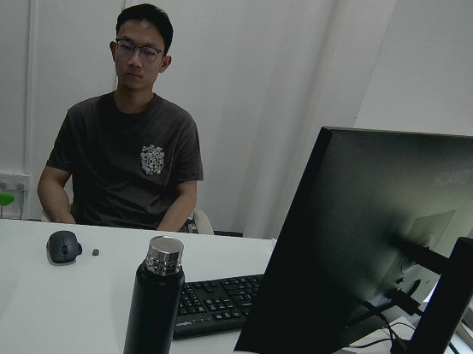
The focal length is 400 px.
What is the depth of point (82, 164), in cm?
135.0
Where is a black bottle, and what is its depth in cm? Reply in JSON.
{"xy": [160, 275], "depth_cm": 54.3}
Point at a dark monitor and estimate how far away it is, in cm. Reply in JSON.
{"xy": [382, 194], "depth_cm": 40.3}
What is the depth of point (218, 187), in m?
2.42
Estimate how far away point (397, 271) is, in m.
0.53
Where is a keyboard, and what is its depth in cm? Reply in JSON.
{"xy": [213, 307], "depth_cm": 77.4}
